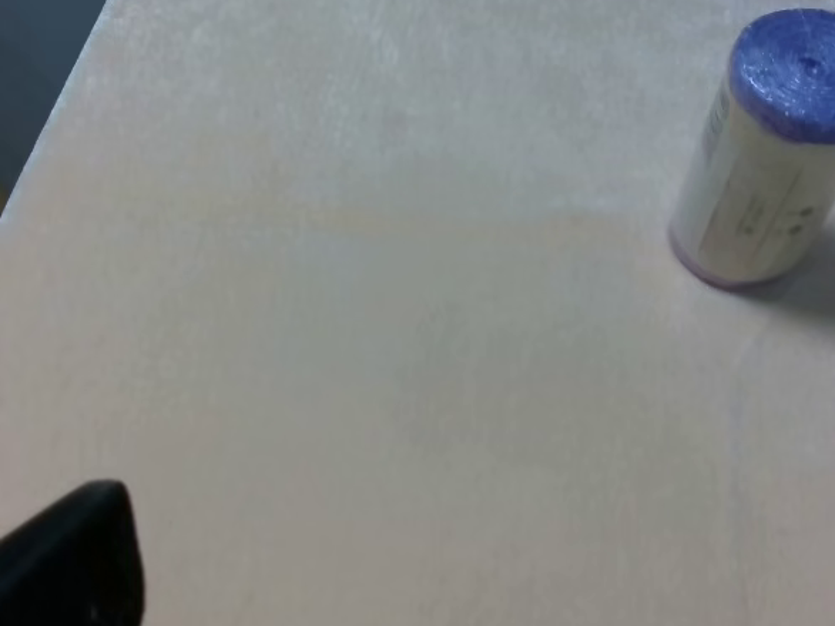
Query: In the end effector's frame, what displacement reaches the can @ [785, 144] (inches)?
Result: 4.7 inches to the right, then 0.3 inches up, then 8.9 inches forward.
